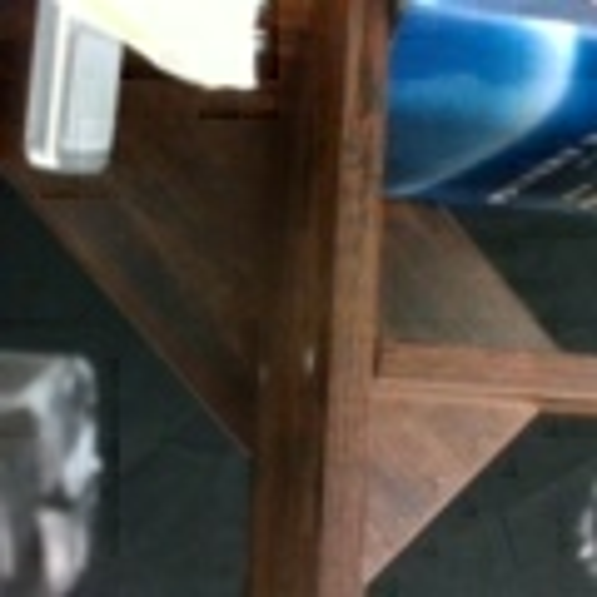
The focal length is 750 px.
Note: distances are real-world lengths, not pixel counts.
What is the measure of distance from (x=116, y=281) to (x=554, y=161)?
19.7cm

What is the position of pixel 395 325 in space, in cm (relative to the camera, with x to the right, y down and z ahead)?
(3.6, 0.2, 37.5)

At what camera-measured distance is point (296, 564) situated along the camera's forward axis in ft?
0.731

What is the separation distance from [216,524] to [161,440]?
83 millimetres

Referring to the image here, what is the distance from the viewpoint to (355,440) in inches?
7.78

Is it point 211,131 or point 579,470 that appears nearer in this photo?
point 211,131

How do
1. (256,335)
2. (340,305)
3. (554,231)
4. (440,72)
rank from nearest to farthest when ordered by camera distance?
(340,305) < (440,72) < (256,335) < (554,231)

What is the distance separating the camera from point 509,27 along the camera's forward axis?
232mm

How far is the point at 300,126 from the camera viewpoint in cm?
28.2

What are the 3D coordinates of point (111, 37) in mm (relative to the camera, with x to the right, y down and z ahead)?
(-31, -42, 113)

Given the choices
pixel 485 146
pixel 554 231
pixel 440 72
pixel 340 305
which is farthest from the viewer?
pixel 554 231

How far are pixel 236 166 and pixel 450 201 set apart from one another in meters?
0.104

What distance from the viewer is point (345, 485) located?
0.196 metres

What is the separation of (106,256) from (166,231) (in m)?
0.029

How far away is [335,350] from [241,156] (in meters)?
0.185

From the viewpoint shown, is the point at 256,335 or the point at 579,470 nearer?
the point at 256,335

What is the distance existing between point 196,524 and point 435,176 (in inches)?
15.94

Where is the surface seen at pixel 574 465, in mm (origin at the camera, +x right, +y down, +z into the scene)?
(198, 112, 597)

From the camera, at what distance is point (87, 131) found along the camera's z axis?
113 mm

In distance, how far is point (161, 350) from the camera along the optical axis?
346mm

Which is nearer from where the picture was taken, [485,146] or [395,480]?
[485,146]

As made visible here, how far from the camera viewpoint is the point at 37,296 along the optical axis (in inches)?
23.81

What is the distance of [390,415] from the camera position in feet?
1.186
